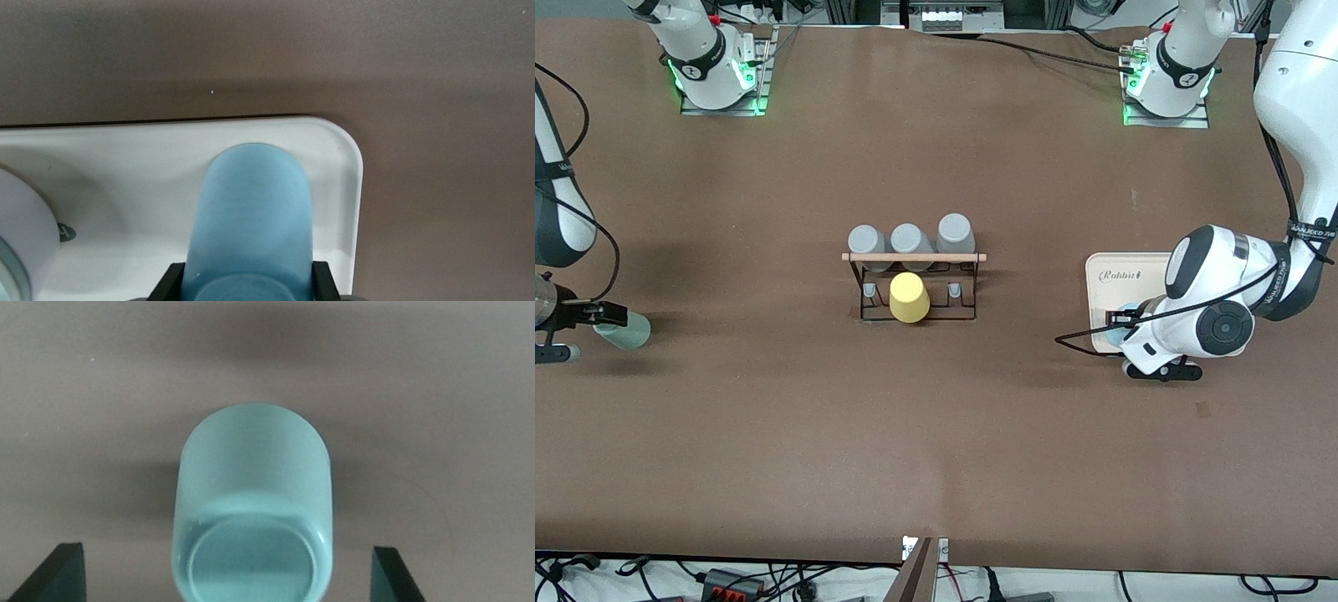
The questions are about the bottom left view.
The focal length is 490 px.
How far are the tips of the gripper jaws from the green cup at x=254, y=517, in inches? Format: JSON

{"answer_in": 0.6}

